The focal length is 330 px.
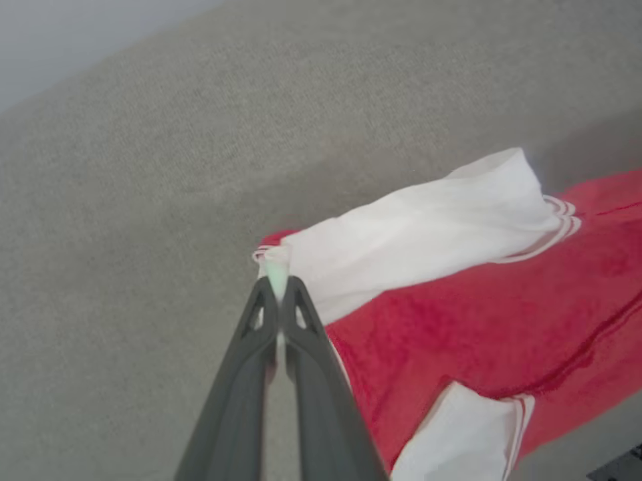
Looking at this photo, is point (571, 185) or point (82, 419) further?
point (571, 185)

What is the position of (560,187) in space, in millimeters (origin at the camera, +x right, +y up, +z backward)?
(195, 43, -285)

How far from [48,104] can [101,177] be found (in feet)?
0.308

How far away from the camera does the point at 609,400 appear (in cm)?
25.8

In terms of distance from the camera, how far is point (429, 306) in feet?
0.822

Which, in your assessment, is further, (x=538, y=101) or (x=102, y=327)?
(x=538, y=101)

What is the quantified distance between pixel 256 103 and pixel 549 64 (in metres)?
0.259

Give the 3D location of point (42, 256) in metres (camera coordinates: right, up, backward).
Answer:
(-0.215, -0.012, -0.228)

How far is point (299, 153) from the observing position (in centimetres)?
26.1

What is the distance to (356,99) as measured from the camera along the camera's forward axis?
0.908 ft

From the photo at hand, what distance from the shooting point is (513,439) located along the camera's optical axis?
0.242m

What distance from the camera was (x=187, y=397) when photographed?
22.4 cm

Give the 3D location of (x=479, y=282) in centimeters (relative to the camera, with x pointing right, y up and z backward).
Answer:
(11.9, -3.2, -25.7)

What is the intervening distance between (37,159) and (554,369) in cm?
44.3

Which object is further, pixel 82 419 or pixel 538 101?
pixel 538 101

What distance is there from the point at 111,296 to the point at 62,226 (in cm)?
7.0

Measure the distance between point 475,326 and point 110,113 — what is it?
33.9cm

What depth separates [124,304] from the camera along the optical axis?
0.227 m

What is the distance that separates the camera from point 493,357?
252mm

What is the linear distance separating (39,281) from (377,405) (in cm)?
27.1

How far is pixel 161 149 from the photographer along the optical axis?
25.3 cm
